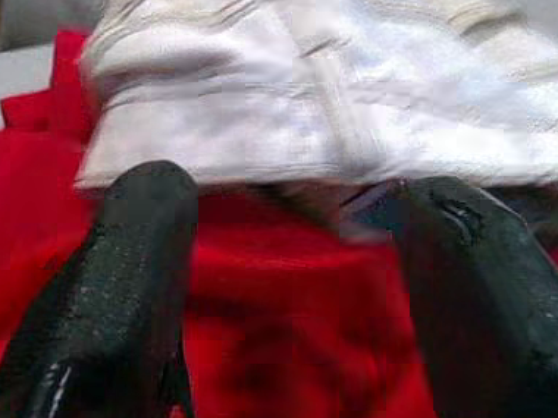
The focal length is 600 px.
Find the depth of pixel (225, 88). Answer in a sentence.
The depth of pixel (225, 88) is 6.5 in.
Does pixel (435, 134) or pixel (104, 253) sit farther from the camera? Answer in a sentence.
Of pixel (435, 134) and pixel (104, 253), the more remote from the camera is pixel (435, 134).
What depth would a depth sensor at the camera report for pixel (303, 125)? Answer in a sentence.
Pixel (303, 125) appears at a camera distance of 6.3 in.
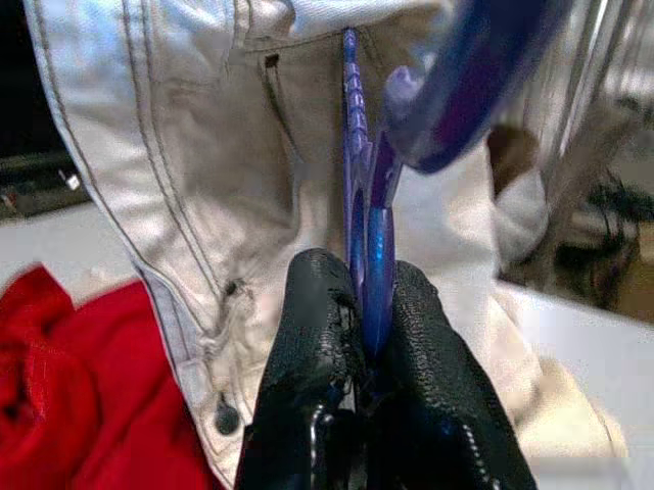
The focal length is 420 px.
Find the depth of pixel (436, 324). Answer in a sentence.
The depth of pixel (436, 324) is 2.6 in.
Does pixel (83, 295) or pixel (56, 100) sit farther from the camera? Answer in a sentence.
Of pixel (83, 295) and pixel (56, 100), the more remote from the camera is pixel (83, 295).
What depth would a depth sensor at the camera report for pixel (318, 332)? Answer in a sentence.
Pixel (318, 332) appears at a camera distance of 2.4 in.
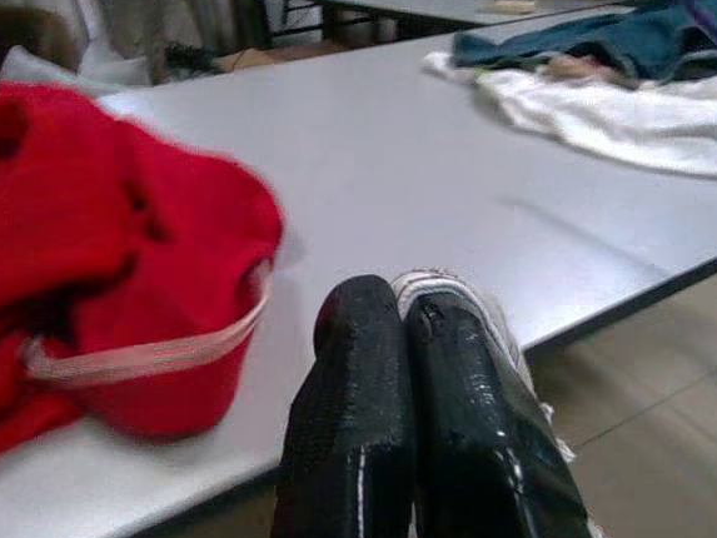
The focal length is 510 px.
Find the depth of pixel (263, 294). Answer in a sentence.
The depth of pixel (263, 294) is 9.5 in.
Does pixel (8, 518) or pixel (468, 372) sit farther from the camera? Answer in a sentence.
Of pixel (8, 518) and pixel (468, 372), the more remote from the camera is pixel (8, 518).
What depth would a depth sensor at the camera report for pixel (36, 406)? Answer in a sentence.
Pixel (36, 406) appears at a camera distance of 8.4 in.
